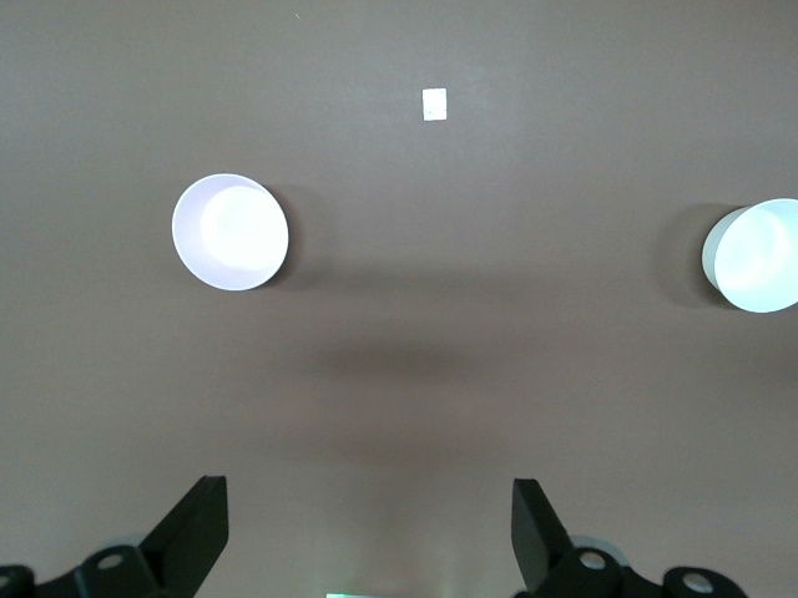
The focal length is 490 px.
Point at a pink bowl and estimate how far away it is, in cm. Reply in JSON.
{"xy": [231, 232], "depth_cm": 53.0}
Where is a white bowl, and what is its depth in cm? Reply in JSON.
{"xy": [759, 256], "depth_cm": 51.5}
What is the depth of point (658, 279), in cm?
54.1
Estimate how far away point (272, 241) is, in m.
0.53
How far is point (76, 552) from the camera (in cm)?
65.8
